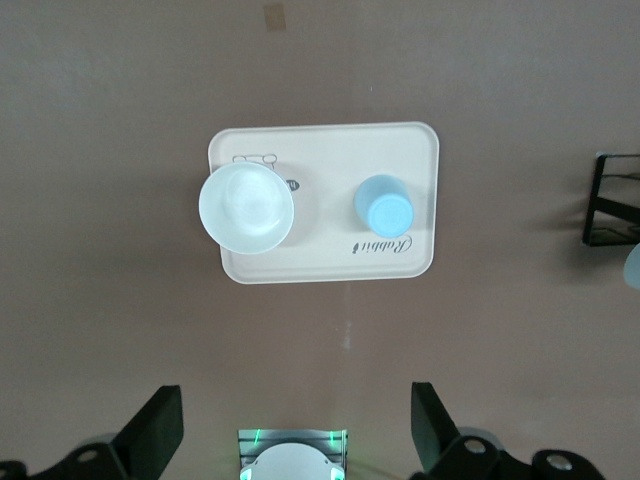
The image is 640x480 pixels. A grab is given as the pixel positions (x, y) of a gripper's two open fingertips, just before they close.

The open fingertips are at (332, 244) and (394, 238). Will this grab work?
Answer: No

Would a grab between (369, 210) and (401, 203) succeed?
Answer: No

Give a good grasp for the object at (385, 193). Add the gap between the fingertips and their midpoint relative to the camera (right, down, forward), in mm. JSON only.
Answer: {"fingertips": [[358, 224], [410, 188]], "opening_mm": 78, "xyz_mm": [76, -47, 483]}

